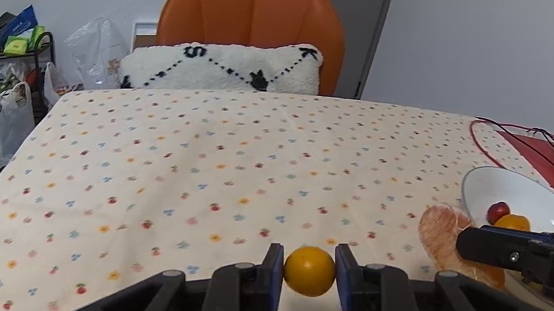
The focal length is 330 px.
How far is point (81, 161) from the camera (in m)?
0.253
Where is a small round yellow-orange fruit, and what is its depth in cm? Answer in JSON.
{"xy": [309, 268], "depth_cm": 12.9}
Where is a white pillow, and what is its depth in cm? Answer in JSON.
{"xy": [188, 65], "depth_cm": 62.4}
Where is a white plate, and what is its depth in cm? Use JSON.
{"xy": [484, 186], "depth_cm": 32.2}
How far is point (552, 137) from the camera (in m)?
0.629
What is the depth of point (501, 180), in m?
0.336
